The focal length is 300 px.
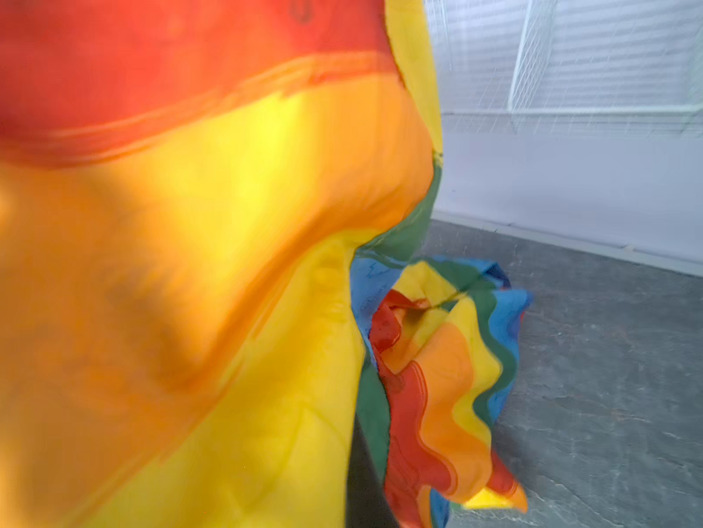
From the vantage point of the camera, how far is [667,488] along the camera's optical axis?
0.321m

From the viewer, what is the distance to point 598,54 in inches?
12.44

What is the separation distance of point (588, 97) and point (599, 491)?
1.309 feet

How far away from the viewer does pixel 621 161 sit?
0.375 m

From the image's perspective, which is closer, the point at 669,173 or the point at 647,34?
the point at 647,34

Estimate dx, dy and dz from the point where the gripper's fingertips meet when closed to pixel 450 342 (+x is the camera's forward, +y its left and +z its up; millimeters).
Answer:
(256, -120, -37)

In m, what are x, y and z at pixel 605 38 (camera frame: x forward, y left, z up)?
(0.304, -0.251, 0.210)

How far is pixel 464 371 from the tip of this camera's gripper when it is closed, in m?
0.292

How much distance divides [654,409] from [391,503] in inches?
12.39

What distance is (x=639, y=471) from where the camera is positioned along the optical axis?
0.333 metres

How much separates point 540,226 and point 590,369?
0.215 m

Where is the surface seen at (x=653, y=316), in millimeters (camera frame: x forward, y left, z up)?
(405, -383, -62)

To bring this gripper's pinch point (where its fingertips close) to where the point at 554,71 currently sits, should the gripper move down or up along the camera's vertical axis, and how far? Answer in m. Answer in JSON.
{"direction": "up", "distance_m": 0.252}

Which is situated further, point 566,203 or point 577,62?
point 566,203

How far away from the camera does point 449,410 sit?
32.7cm

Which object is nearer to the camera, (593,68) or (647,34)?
(647,34)

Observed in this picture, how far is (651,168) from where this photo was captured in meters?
0.363

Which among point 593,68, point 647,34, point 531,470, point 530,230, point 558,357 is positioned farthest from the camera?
point 530,230

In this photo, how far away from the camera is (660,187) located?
373 millimetres

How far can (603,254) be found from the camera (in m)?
0.469

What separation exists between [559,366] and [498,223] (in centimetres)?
24.6

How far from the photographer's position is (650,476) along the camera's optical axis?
0.329 meters

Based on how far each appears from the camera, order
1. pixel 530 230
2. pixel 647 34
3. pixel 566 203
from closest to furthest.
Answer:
pixel 647 34 → pixel 566 203 → pixel 530 230

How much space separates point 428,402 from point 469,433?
0.050m

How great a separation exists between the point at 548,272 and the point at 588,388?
0.533 feet

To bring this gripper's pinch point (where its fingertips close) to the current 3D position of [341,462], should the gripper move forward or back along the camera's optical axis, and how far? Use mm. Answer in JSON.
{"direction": "back", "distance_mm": 25}

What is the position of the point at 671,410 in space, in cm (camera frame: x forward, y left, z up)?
(35.1, -34.8, -15.0)
